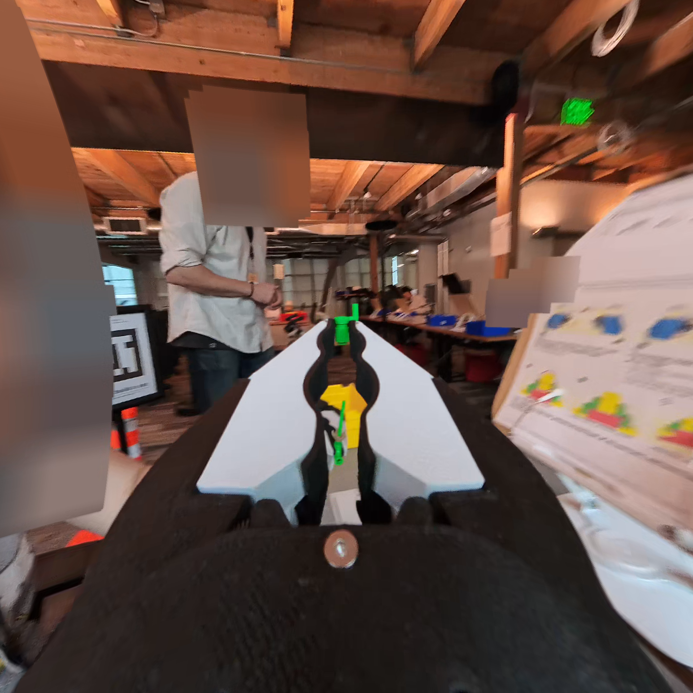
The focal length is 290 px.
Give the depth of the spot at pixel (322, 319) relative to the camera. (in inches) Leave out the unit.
125.5
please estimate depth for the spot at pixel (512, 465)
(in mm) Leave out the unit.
68
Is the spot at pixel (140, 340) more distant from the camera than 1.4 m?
Nope.
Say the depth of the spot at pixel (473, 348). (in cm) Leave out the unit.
251.2
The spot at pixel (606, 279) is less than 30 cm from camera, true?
Nope.
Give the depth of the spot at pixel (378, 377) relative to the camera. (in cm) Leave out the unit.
9.5
